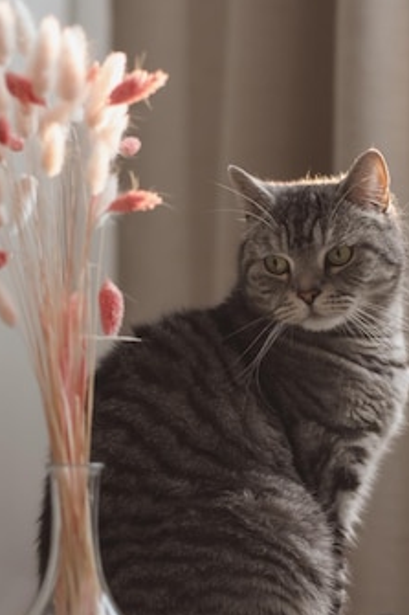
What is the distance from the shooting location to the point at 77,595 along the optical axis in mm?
1133

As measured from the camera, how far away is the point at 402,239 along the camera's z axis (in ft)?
5.64

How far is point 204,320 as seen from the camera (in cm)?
168

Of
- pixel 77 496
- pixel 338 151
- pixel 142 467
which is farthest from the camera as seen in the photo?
pixel 338 151

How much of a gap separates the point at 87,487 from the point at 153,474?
0.34 m

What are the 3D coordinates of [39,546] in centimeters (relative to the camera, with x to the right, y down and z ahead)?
(-18, 26, 150)

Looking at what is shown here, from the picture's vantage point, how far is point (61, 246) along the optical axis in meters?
1.31

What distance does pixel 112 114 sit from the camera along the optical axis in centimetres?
120

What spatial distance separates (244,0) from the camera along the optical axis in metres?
2.12

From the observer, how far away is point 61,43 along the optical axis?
1.13 metres

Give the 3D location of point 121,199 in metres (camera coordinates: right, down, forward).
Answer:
(-0.07, -0.10, 1.23)

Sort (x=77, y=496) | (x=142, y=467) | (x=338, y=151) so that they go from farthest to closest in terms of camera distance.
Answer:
(x=338, y=151) > (x=142, y=467) > (x=77, y=496)

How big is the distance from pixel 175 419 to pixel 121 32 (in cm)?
93

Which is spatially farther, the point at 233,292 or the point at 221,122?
the point at 221,122

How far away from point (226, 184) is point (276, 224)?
0.51 m

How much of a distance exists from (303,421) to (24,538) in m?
0.61

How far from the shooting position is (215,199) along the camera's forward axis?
7.23 feet

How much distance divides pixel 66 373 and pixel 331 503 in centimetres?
48

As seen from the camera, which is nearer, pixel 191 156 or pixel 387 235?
pixel 387 235

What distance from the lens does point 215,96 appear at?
87.7 inches

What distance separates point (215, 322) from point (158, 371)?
13 centimetres

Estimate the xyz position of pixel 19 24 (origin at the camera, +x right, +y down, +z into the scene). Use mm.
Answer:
(-154, -235, 1160)

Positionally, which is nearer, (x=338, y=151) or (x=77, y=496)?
(x=77, y=496)
